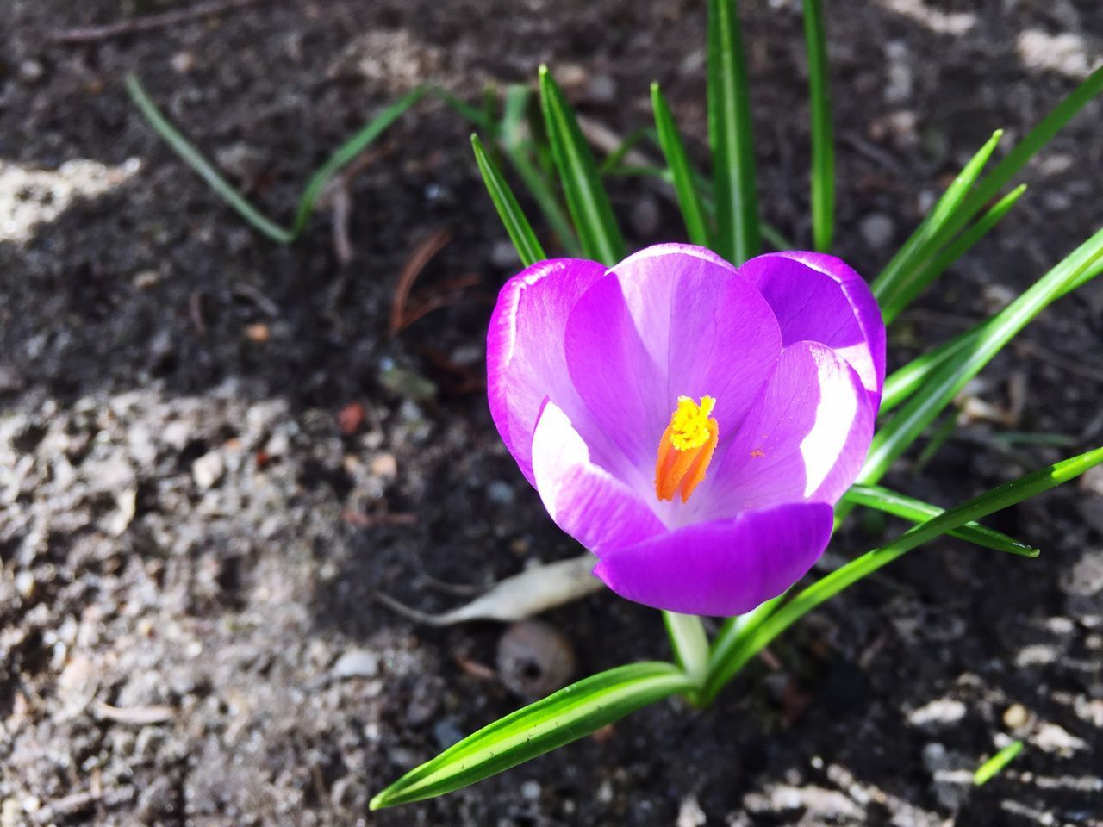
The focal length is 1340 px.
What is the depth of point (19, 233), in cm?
25.3
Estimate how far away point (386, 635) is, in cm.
21.0
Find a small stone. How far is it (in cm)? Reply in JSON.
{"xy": [534, 660], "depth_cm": 20.6}
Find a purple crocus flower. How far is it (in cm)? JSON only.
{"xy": [688, 413], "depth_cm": 16.1}
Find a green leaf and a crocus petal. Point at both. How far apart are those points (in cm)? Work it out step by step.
Green leaf: pixel (539, 729), depth ≈ 15.7 cm
Crocus petal: pixel (668, 345), depth ≈ 16.9 cm
Difference across the image ≈ 4.8 cm
Depth difference = 16.9 − 15.7 = 1.2 cm
Straight-line distance = √(difference across the image² + depth difference²) = √(4.8² + 1.2²) = 4.9 cm
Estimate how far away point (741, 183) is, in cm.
19.3
